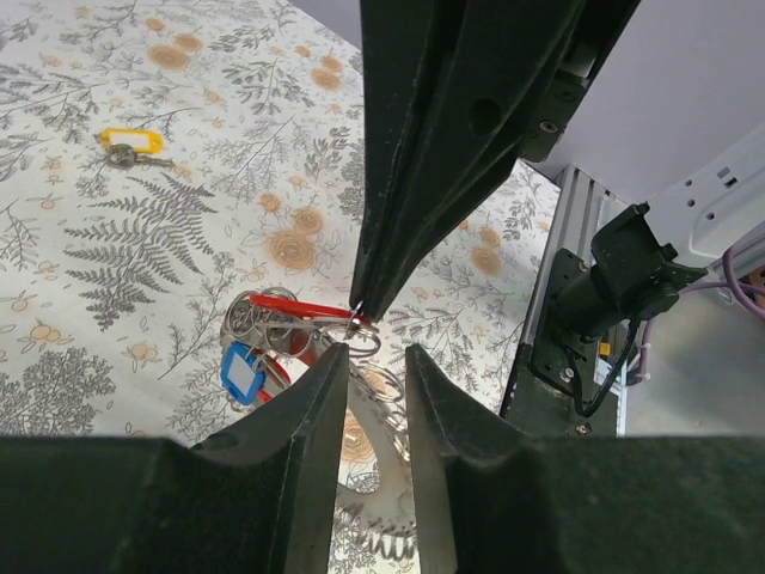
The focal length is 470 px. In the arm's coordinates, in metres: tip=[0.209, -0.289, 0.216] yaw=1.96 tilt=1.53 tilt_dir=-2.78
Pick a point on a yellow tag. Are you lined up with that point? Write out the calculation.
Yellow tag: pixel (147, 142)
Spot straight below the gripper: (252, 496)
Error right in the image ≈ -0.143 m
Error up in the image ≈ 0.282 m
Image right, in the arm's axes = (cos(yaw), sin(yaw)) = (cos(1.96), sin(1.96)) = (-0.379, 0.925)
Image up, in the arm's axes = (-sin(yaw), cos(yaw)) = (-0.925, -0.379)
Move = error right × image right + error up × image up = -0.143 × (-0.379, 0.925) + 0.282 × (-0.925, -0.379) = (-0.207, -0.239) m
Goal = tip + move = (0.209, -0.289) + (-0.207, -0.239) = (0.002, -0.528) m
Distance to move = √((-0.207)² + (-0.239)²) = 0.316 m
Lined up (within 0.02 m)? 0.316 ≥ 0.02, so no
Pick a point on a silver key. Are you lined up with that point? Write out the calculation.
Silver key: pixel (121, 154)
Spot straight below the gripper: (252, 496)
Error right in the image ≈ -0.157 m
Error up in the image ≈ 0.260 m
Image right, in the arm's axes = (cos(yaw), sin(yaw)) = (cos(1.96), sin(1.96)) = (-0.379, 0.925)
Image up, in the arm's axes = (-sin(yaw), cos(yaw)) = (-0.925, -0.379)
Move = error right × image right + error up × image up = -0.157 × (-0.379, 0.925) + 0.260 × (-0.925, -0.379) = (-0.181, -0.244) m
Goal = tip + move = (0.209, -0.289) + (-0.181, -0.244) = (0.028, -0.533) m
Distance to move = √((-0.181)² + (-0.244)²) = 0.304 m
Lined up (within 0.02 m)? 0.304 ≥ 0.02, so no
